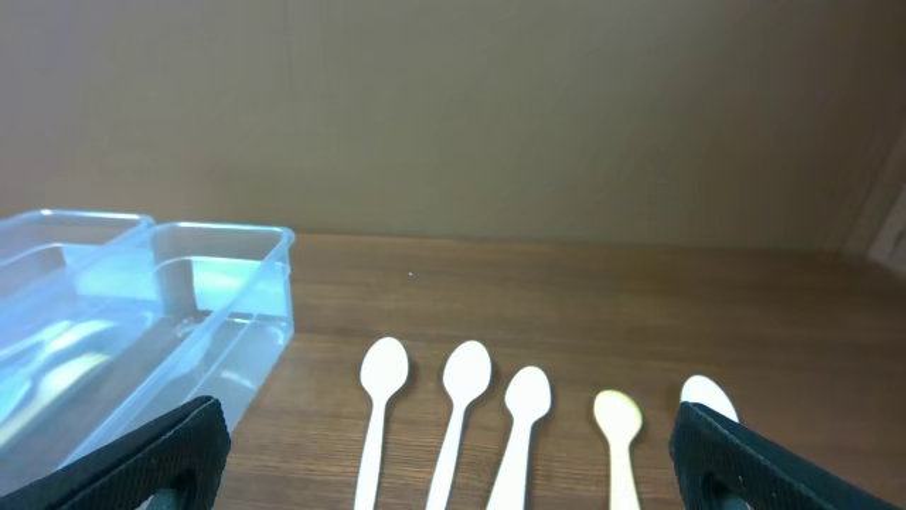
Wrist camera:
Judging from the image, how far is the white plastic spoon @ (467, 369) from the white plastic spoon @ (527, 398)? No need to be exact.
roughly 0.05 meters
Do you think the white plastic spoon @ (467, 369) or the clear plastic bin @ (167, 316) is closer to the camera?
the white plastic spoon
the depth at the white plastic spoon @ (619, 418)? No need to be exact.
roughly 0.33 meters
